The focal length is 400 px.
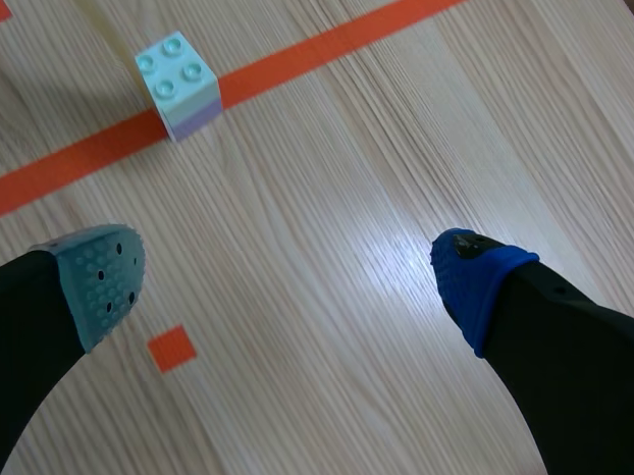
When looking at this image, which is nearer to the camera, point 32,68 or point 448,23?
point 32,68

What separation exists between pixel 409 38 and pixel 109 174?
206mm

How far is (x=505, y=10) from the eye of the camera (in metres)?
0.274

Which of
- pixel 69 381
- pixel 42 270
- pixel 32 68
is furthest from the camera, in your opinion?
pixel 32 68

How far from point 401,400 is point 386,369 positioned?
0.019 metres

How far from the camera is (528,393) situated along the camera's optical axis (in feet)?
0.278

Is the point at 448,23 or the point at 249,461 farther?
the point at 448,23

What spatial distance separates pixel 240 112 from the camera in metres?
0.238

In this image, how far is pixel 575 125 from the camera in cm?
26.8

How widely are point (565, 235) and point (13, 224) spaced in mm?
326

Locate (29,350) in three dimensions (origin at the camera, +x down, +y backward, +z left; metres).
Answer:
(0.022, -0.078, 0.056)

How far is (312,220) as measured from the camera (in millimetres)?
235

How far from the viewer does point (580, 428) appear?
0.230ft

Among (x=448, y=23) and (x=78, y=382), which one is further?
(x=448, y=23)

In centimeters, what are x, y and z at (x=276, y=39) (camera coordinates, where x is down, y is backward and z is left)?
(-12.5, -24.8, 2.5)

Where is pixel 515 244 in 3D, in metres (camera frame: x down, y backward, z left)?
(0.004, -0.249, -0.126)

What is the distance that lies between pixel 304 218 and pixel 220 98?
3.18 inches

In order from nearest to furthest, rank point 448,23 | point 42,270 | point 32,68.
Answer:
point 42,270 → point 32,68 → point 448,23

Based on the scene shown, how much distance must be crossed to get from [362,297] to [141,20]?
8.35 inches

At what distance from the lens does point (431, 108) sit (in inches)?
10.06

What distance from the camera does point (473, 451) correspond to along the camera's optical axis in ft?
0.746

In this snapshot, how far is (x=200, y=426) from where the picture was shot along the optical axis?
0.691 feet

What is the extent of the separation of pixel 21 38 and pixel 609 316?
300mm
